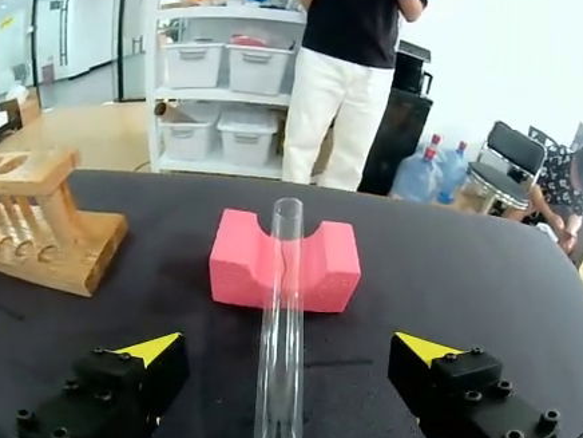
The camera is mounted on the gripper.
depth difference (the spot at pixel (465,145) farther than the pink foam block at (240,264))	154.2 cm
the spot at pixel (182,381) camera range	9.4 cm
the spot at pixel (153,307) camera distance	14.8 cm
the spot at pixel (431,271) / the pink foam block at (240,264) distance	15.9 cm
